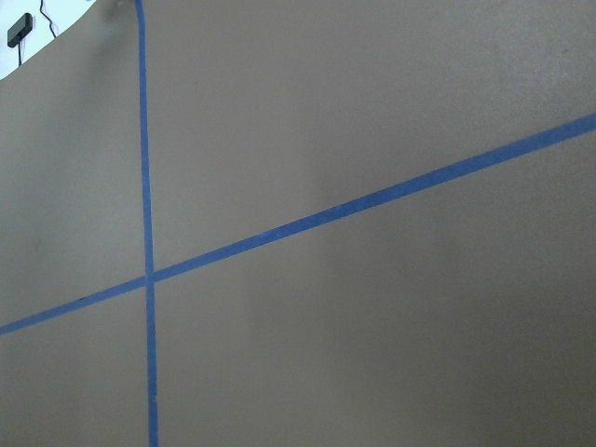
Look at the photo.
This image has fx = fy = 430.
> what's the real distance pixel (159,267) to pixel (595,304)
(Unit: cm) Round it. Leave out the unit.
33
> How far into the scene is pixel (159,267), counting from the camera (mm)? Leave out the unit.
390
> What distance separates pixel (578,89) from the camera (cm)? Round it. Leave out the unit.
26
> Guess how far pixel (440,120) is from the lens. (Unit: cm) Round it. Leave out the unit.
29
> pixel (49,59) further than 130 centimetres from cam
No
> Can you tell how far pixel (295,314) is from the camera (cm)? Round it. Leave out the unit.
31
